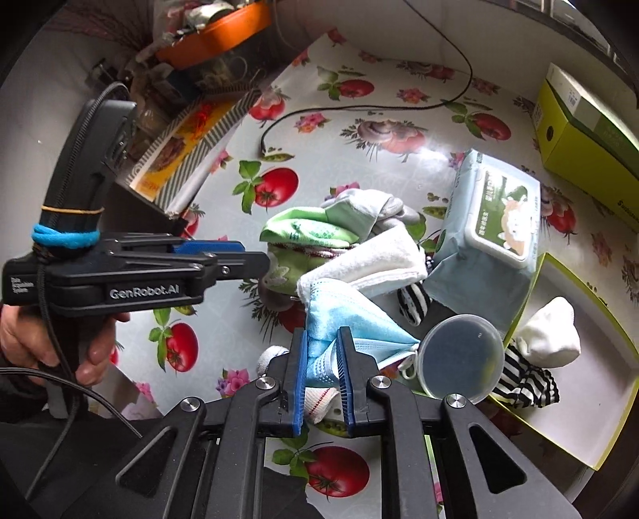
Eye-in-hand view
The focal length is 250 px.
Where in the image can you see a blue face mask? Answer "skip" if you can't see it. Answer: (340, 319)
